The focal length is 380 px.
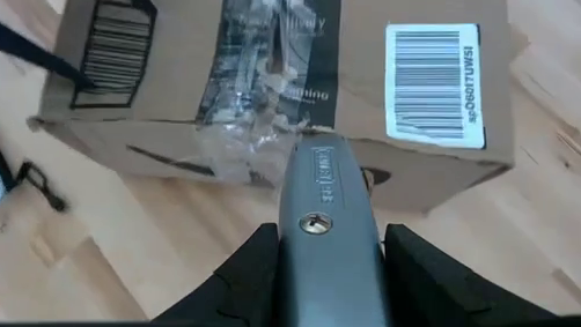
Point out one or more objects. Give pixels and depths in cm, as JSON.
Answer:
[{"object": "grey utility knife", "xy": [326, 258], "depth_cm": 8.5}]

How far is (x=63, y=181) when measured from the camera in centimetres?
32.2

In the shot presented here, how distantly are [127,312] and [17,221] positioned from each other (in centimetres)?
12.5

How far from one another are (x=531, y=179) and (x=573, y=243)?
0.06 metres

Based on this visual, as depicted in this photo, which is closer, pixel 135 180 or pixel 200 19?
pixel 200 19

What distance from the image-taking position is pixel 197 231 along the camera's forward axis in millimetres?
304

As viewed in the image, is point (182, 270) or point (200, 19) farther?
point (182, 270)

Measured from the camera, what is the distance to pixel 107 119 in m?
0.22

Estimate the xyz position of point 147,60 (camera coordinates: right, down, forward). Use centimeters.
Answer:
(-8.4, -6.0, 22.4)

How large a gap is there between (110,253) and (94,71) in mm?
151

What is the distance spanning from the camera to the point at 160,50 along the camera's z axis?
22.5 cm

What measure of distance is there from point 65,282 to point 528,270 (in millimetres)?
363

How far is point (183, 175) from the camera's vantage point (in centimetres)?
28.9

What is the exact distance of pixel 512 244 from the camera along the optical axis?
0.29 m

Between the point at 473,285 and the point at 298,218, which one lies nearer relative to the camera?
the point at 473,285

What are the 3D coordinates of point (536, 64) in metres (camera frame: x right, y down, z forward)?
(0.215, -0.087, 0.327)

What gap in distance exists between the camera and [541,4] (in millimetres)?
342

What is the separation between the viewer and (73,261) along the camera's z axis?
30.3 cm
